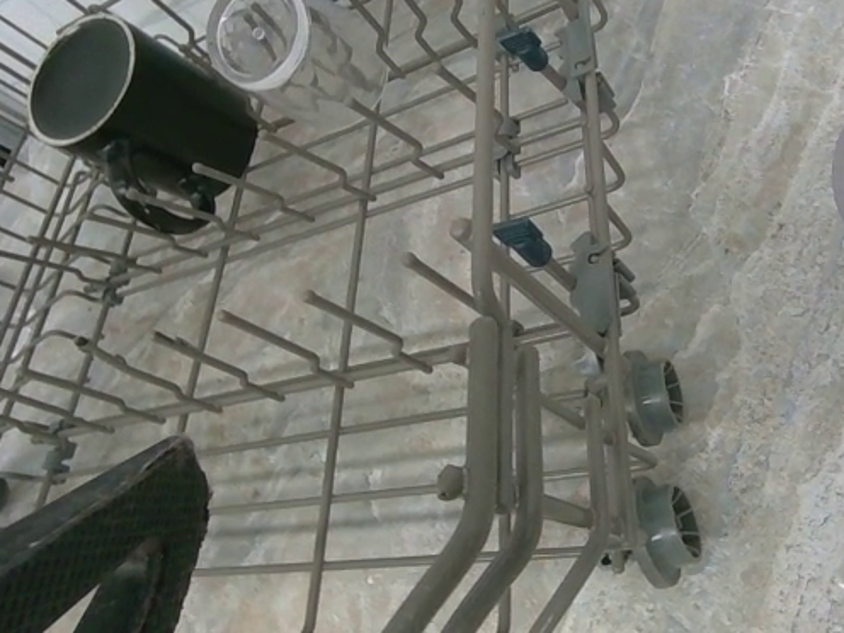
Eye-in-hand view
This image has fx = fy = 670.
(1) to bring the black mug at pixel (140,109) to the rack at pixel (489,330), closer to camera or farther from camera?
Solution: Closer
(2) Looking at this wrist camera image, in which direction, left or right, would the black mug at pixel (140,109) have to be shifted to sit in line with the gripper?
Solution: Right
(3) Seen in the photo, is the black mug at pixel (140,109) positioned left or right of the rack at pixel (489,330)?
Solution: Left
